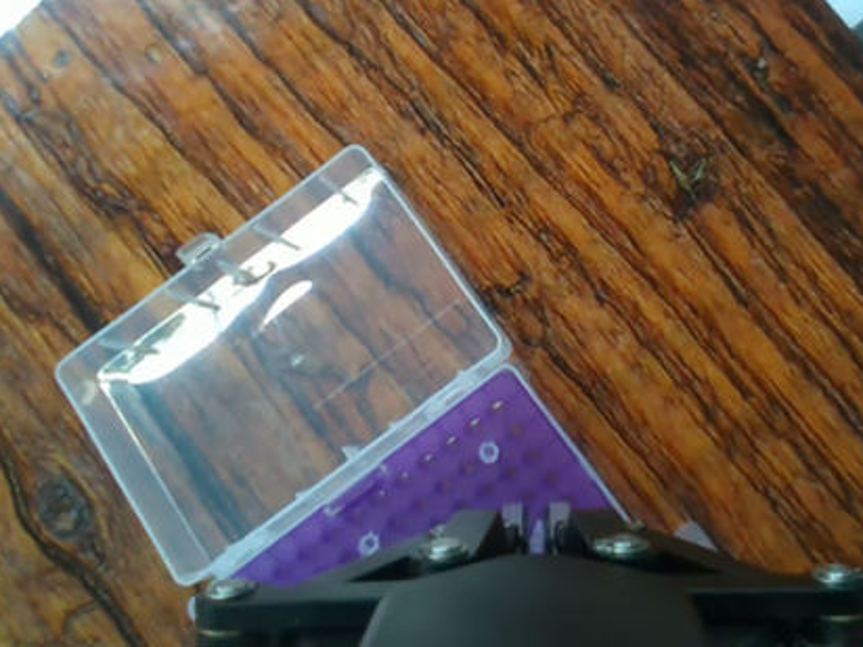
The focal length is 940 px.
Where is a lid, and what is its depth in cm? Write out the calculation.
Location: (250, 388)
Endpoints: (116, 476), (434, 246)
Size in pixels = √((434 − 116)² + (476 − 246)²) = 392 px
Physical size ≈ 12.8 cm
Depth = focal length × physical size ÷ size in pixels = 940 × 12.8 ÷ 392 = 30.7 cm
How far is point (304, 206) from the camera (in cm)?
32.8
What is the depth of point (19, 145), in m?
0.335
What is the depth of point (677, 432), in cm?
32.9
